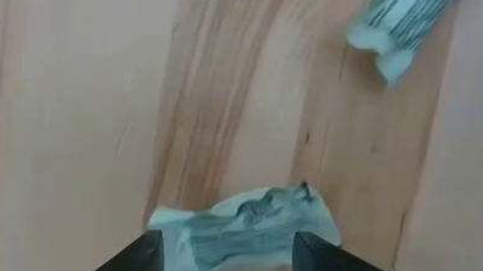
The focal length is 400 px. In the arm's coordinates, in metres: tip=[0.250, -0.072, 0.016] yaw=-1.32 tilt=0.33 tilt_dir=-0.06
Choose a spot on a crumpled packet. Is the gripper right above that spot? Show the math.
Crumpled packet: pixel (242, 227)
Spot straight below the gripper: (227, 244)
Offset right in the picture: about 0.004 m
Offset up in the picture: about 0.005 m
Picture right, in the arm's axes = (cos(yaw), sin(yaw)) = (cos(-1.32), sin(-1.32)) = (0.248, -0.969)
Picture up, in the arm's axes = (-sin(yaw), cos(yaw)) = (0.969, 0.248)
Move = offset right * picture right + offset up * picture up = 0.004 * (0.248, -0.969) + 0.005 * (0.969, 0.248) = (0.006, -0.003) m
Goal = tip + move = (0.250, -0.072) + (0.006, -0.003) = (0.256, -0.075) m
Length of the move = sqrt(0.006^2 + (-0.003)^2) = 0.007 m
Lined up (within 0.02 m)? 0.007 < 0.02, so yes
